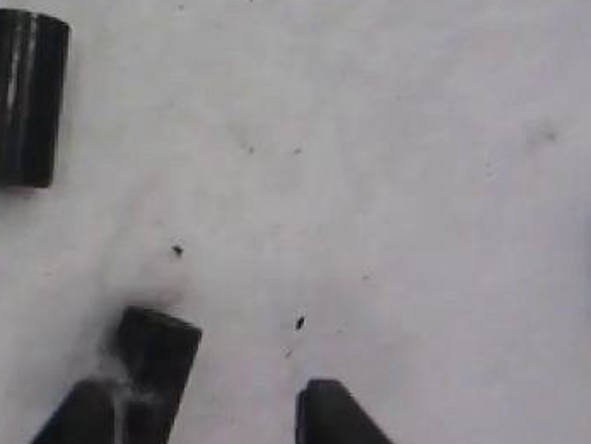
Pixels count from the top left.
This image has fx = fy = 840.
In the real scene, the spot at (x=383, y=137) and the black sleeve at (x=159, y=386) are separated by 8.5 cm, point to point.
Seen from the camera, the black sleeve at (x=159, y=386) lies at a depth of 17.6 cm.
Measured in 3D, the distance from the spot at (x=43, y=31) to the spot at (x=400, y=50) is 9.4 cm.
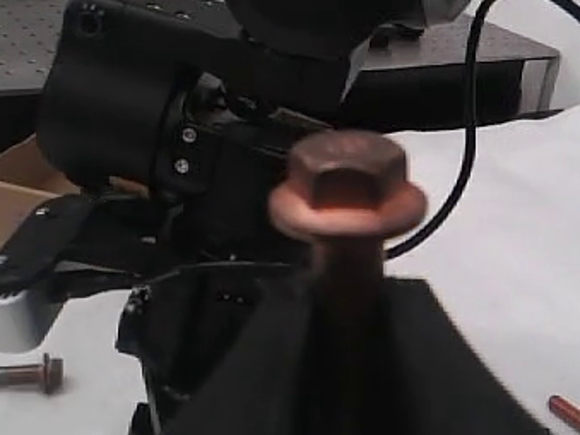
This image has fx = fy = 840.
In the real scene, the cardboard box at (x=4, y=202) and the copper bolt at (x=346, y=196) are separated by 45.9 cm, point to point.
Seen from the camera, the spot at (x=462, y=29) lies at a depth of 97.7 cm.
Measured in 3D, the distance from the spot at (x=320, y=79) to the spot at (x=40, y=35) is 55.3 cm.
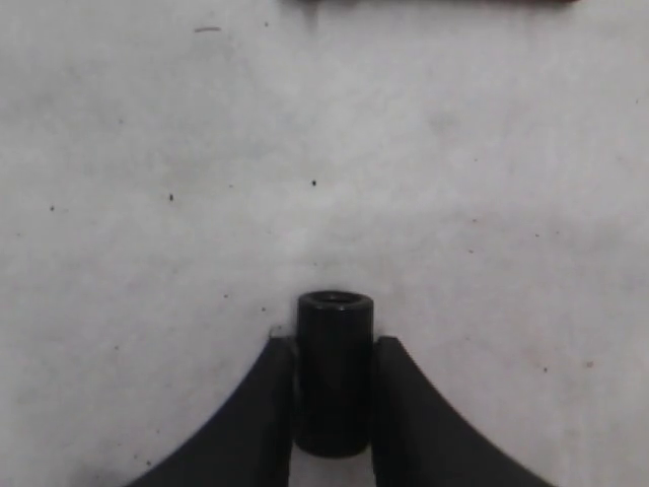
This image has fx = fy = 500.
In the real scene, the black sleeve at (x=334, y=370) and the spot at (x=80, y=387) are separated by 6.1 cm, point to point.
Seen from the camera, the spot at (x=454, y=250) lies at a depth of 12.5 cm.
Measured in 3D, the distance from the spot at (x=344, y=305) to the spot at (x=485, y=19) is 7.7 cm.
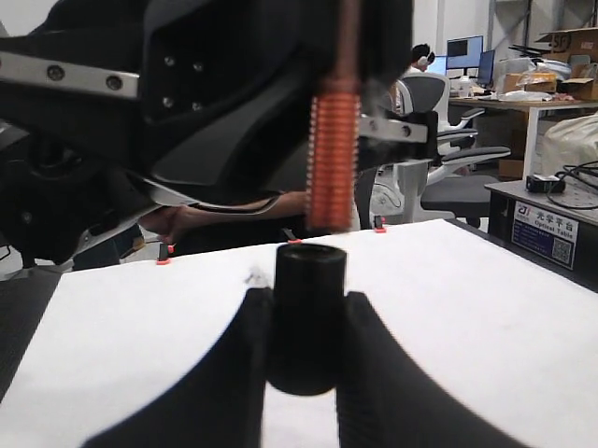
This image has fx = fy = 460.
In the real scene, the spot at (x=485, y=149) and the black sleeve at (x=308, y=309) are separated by 191.2 cm, point to point.
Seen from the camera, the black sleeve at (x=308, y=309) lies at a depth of 10.4 cm.
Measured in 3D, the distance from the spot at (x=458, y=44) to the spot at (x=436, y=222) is 421.2 cm.
